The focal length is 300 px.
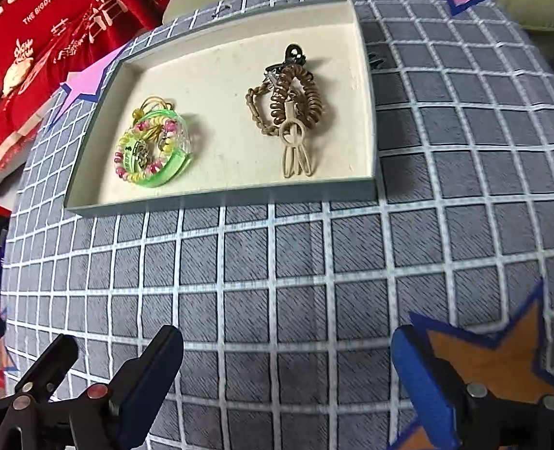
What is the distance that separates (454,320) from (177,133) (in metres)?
0.250

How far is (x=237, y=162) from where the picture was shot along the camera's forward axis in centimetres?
23.3

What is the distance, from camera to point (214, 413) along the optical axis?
0.594 ft

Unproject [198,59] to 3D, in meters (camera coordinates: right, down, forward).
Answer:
(-0.091, -0.192, 0.297)

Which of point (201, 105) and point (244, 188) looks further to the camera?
point (201, 105)

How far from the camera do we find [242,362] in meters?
0.187

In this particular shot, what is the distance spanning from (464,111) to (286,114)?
14.4cm

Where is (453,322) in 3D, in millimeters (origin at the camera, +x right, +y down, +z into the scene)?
(110, 59, 156)

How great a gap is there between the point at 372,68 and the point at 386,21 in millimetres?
84

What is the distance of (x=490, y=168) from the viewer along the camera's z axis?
0.577ft

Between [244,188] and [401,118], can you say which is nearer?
[244,188]

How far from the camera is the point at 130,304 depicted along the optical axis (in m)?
0.228

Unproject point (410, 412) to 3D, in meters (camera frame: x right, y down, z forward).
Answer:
(0.084, 0.116, 0.146)

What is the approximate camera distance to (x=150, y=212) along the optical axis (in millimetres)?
251

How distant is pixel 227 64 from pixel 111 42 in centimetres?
72.4

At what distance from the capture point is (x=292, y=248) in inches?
7.90

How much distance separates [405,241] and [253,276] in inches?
4.15

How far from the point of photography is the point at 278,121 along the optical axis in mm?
217

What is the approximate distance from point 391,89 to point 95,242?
31.1 centimetres

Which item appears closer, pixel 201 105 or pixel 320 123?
pixel 320 123

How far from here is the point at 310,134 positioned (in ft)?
0.725

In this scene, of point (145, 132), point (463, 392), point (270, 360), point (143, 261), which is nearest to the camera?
point (463, 392)

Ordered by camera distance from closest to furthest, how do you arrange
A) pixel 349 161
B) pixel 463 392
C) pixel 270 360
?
pixel 463 392, pixel 270 360, pixel 349 161
